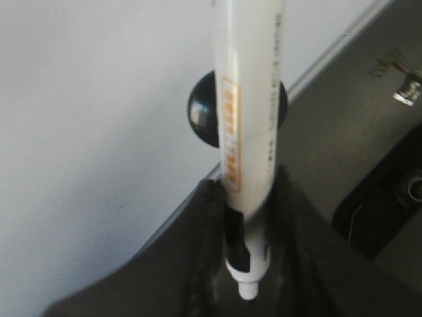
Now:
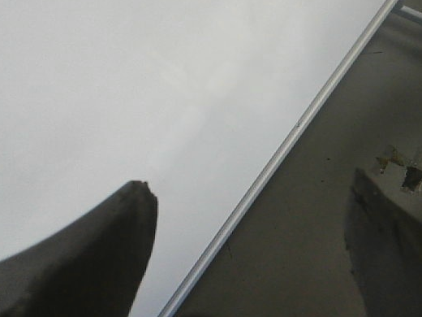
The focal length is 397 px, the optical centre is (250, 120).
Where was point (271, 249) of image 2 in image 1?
hidden
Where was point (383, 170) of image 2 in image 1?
[382, 73]
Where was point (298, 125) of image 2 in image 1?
[343, 34]
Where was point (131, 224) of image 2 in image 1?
on the gripper
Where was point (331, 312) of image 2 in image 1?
hidden
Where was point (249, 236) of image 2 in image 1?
hidden
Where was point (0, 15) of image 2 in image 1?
out of view
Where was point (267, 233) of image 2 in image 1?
hidden
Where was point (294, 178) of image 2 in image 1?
hidden
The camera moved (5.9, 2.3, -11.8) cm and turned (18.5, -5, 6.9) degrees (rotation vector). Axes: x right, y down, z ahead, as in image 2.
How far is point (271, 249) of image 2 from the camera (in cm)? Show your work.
Same point in image 1: hidden, so can't triangulate
Depth ≈ 106.7 cm
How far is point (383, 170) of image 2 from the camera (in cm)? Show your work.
Same point in image 1: (382, 73)
Lens distortion: small
With the camera's turn undone = (382, 73) rotated by (-18.5, 5, -6.9) degrees = (424, 184)
Disparity in x = 424 − 383 = 41 px
Pixels from centre = 424 − 250 = 174 px
Depth = (focal length × move right − pixels from centre × move ahead) / disparity = (397 × 5.9 − 174 × (-11.8)) / 41 = (2342.3 − (-2053.2)) / 41 = 4395.5 / 41 = 107.2 cm
